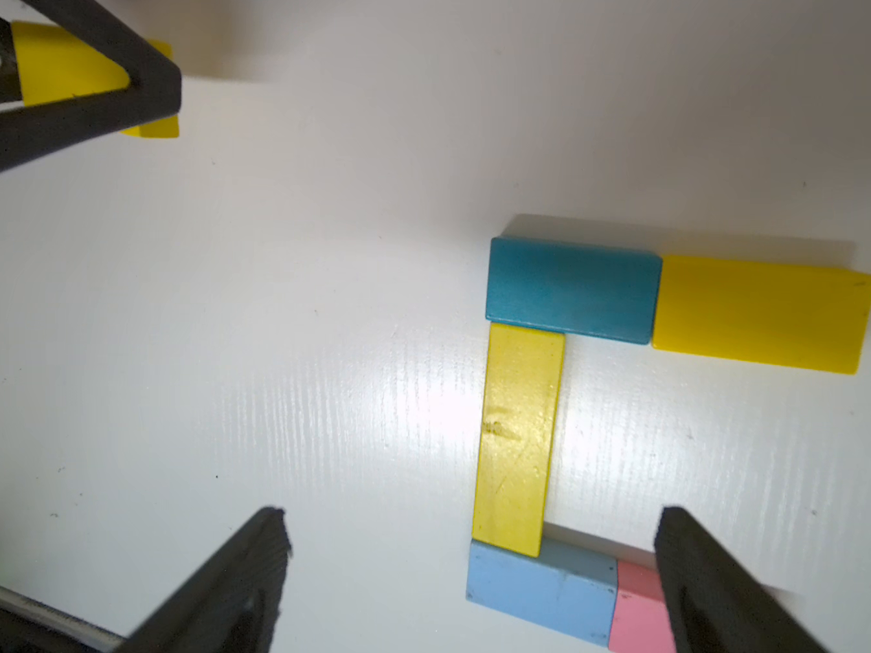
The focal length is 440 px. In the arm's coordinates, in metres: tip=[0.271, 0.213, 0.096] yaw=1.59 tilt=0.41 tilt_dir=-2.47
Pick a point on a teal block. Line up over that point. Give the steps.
Teal block: pixel (572, 288)
Going straight down, the gripper lands at: (516, 405)
Error right in the picture ≈ 0.020 m
Error up in the picture ≈ 0.044 m
Picture right, in the arm's axes = (cos(yaw), sin(yaw)) = (cos(1.59), sin(1.59)) = (-0.019, 1.000)
Picture up, in the arm's axes = (-sin(yaw), cos(yaw)) = (-1.000, -0.019)
Move = error right · picture right + error up · picture up = 0.020 · (-0.019, 1.000) + 0.044 · (-1.000, -0.019) = (-0.044, 0.019) m
New position = tip + move = (0.271, 0.213) + (-0.044, 0.019) = (0.227, 0.232) m
Length of the move = √((-0.044)² + 0.019²) = 0.048 m
Lined up to begin with (within 0.02 m)? 0.048 ≥ 0.02, so no
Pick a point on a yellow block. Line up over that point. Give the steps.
Yellow block: pixel (761, 312)
Going straight down, the gripper lands at: (516, 405)
Error right in the picture ≈ 0.079 m
Error up in the picture ≈ 0.038 m
Picture right, in the arm's axes = (cos(yaw), sin(yaw)) = (cos(1.59), sin(1.59)) = (-0.019, 1.000)
Picture up, in the arm's axes = (-sin(yaw), cos(yaw)) = (-1.000, -0.019)
Move = error right · picture right + error up · picture up = 0.079 · (-0.019, 1.000) + 0.038 · (-1.000, -0.019) = (-0.040, 0.078) m
New position = tip + move = (0.271, 0.213) + (-0.040, 0.078) = (0.231, 0.291) m
Length of the move = √((-0.040)² + 0.078²) = 0.088 m
Lined up to begin with (within 0.02 m)? 0.088 ≥ 0.02, so no
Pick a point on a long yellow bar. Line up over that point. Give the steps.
Long yellow bar: pixel (519, 441)
Going straight down, the gripper lands at: (516, 405)
Error right in the picture ≈ 0.002 m
Error up in the picture ≈ -0.014 m
Picture right, in the arm's axes = (cos(yaw), sin(yaw)) = (cos(1.59), sin(1.59)) = (-0.019, 1.000)
Picture up, in the arm's axes = (-sin(yaw), cos(yaw)) = (-1.000, -0.019)
Move = error right · picture right + error up · picture up = 0.002 · (-0.019, 1.000) + (-0.014) · (-1.000, -0.019) = (0.014, 0.002) m
New position = tip + move = (0.271, 0.213) + (0.014, 0.002) = (0.285, 0.215) m
Length of the move = √(0.014² + 0.002²) = 0.014 m
Lined up to begin with (within 0.02 m)? 0.014 < 0.02, so yes
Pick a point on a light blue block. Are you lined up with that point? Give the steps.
Light blue block: pixel (546, 589)
Going straight down, the gripper lands at: (516, 405)
Error right in the picture ≈ 0.014 m
Error up in the picture ≈ -0.073 m
Picture right, in the arm's axes = (cos(yaw), sin(yaw)) = (cos(1.59), sin(1.59)) = (-0.019, 1.000)
Picture up, in the arm's axes = (-sin(yaw), cos(yaw)) = (-1.000, -0.019)
Move = error right · picture right + error up · picture up = 0.014 · (-0.019, 1.000) + (-0.073) · (-1.000, -0.019) = (0.073, 0.015) m
New position = tip + move = (0.271, 0.213) + (0.073, 0.015) = (0.344, 0.228) m
Length of the move = √(0.073² + 0.015²) = 0.075 m
Lined up (within 0.02 m)? 0.075 ≥ 0.02, so no
